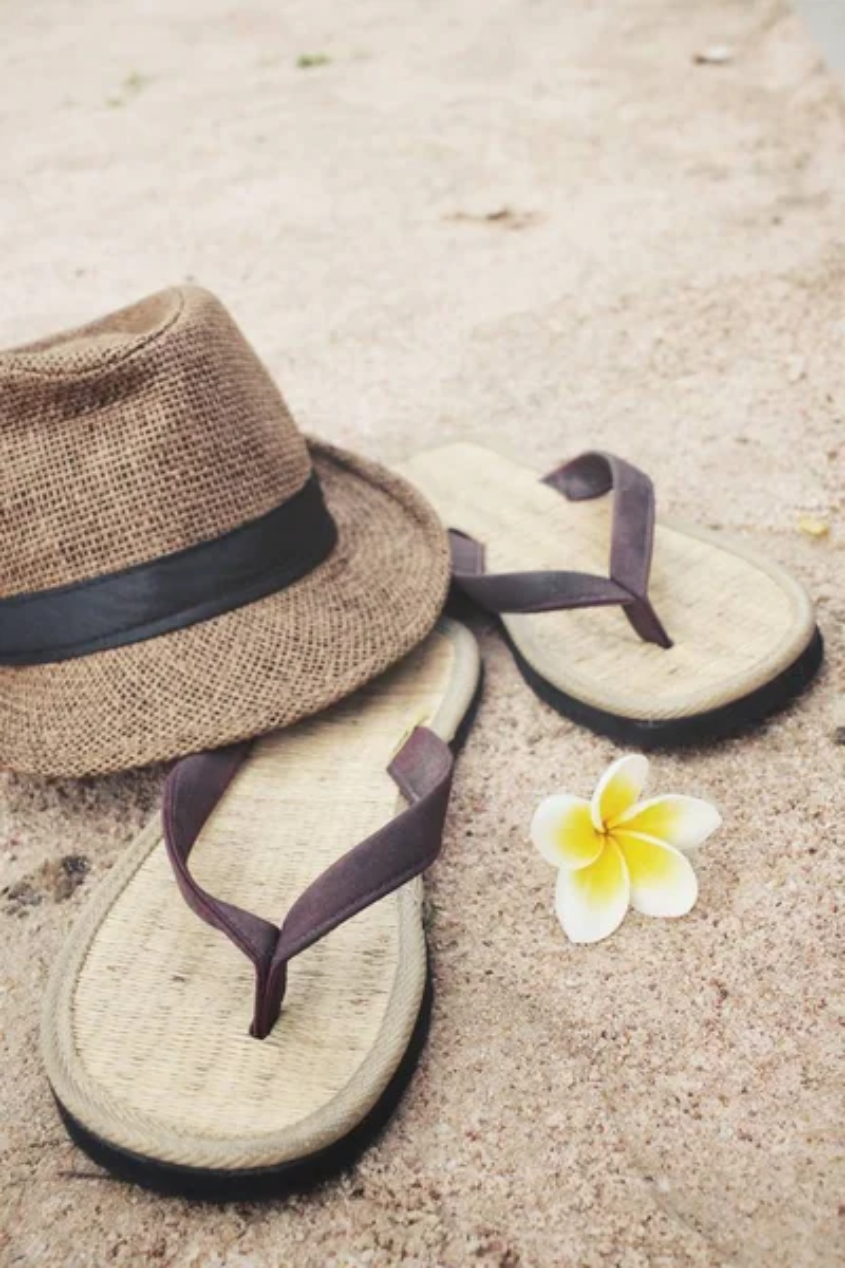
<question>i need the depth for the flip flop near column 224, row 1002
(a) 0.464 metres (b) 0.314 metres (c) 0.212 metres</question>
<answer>(a) 0.464 metres</answer>
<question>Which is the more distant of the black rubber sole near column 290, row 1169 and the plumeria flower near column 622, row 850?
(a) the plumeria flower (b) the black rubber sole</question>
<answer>(a) the plumeria flower</answer>
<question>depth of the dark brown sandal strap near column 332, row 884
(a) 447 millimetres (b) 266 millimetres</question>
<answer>(a) 447 millimetres</answer>
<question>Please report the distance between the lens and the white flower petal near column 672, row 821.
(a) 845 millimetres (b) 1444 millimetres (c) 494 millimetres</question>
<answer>(c) 494 millimetres</answer>
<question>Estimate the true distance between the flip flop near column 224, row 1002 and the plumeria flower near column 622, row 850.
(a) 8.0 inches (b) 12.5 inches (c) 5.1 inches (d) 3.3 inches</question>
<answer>(c) 5.1 inches</answer>
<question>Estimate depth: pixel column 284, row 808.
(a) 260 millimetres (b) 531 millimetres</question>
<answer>(b) 531 millimetres</answer>
